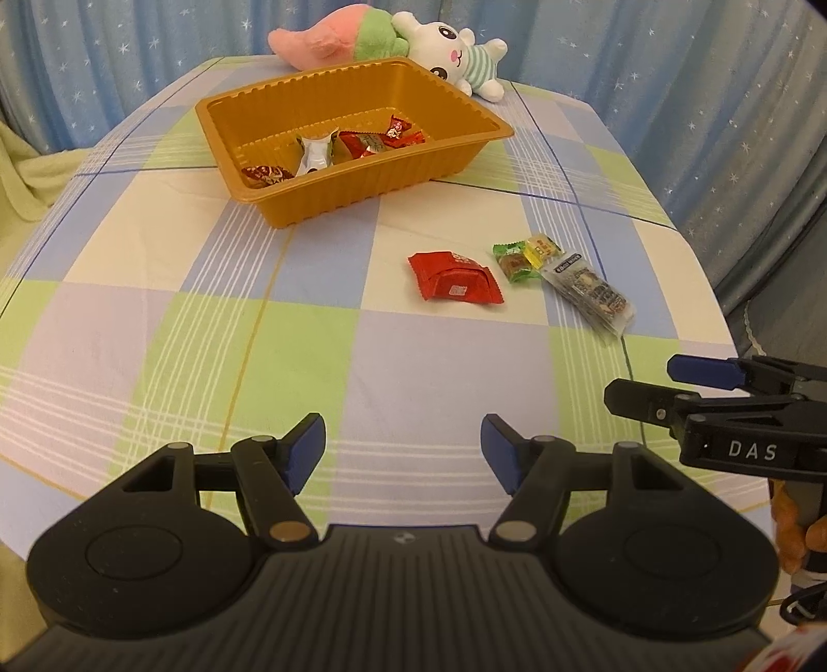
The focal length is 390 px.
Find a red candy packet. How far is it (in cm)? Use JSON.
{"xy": [443, 274], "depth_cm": 27.5}
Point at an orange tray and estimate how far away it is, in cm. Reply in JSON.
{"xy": [254, 124], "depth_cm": 37.3}
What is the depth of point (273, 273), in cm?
29.0
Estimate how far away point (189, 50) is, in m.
0.610
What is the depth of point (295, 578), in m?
0.048
